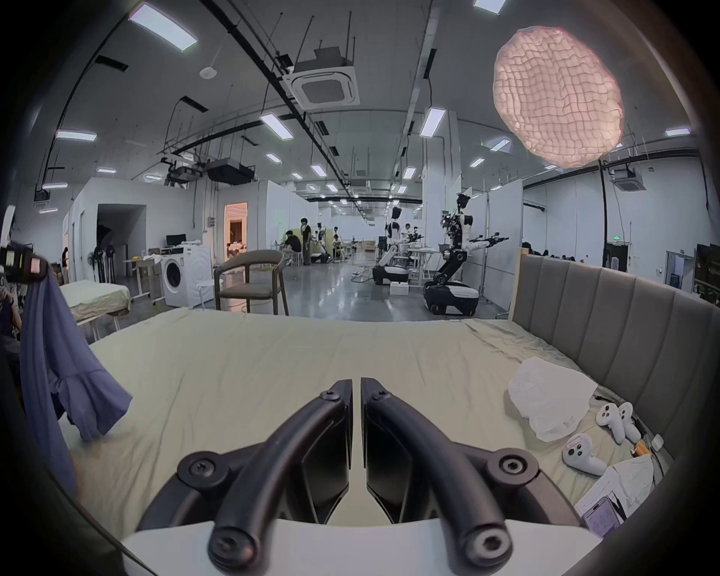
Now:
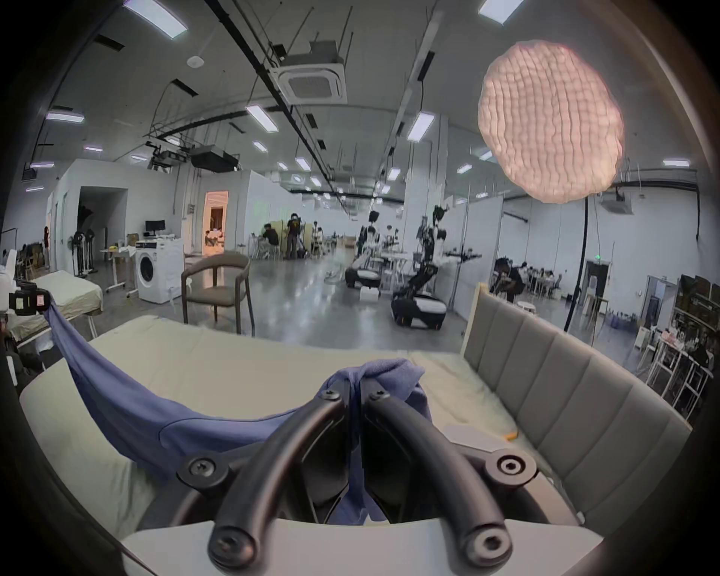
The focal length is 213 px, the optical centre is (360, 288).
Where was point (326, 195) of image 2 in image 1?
[343, 200]
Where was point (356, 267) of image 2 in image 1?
[383, 264]
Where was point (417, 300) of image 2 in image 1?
[450, 287]
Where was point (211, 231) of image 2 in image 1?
[232, 244]
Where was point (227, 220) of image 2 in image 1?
[248, 231]
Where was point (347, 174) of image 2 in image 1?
[361, 178]
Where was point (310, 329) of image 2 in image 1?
[348, 319]
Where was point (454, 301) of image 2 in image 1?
[484, 288]
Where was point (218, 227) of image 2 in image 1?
[238, 240]
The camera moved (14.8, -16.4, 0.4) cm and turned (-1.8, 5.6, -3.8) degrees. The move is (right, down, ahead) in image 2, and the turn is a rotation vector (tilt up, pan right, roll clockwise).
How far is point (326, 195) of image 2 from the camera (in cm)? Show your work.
In image 1: (343, 200)
Lens distortion: small
With the camera's turn undone = (343, 200) rotated by (1.8, -5.6, 3.8) degrees = (328, 189)
Shift in y = 189 - 195 = -6 px, too small to triangulate
Depth by eye: about 732.3 cm
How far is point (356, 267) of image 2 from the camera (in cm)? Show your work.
In image 1: (383, 264)
Lens distortion: small
With the camera's turn undone = (383, 264) rotated by (1.8, -5.6, 3.8) degrees = (364, 258)
Shift in y = 258 - 267 = -9 px, too small to triangulate
Depth by eye: about 420.7 cm
